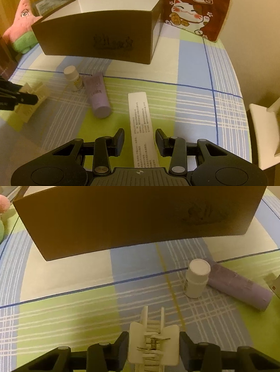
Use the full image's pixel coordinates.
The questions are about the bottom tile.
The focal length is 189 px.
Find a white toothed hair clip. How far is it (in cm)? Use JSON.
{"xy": [154, 346], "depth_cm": 14.1}
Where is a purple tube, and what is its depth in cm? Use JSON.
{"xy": [237, 287], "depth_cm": 22.1}
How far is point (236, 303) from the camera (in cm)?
23.1
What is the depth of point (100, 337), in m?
0.21
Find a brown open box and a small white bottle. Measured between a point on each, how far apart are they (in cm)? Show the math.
Brown open box: at (134, 214), depth ≈ 22.4 cm
Small white bottle: at (197, 281), depth ≈ 20.7 cm
Offset across the image ≈ 11.4 cm
Depth offset = 22.4 − 20.7 = 1.7 cm
Straight-line distance = √(offset across the image² + depth offset²) = √(11.4² + 1.7²) = 11.5 cm
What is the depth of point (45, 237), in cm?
21.8
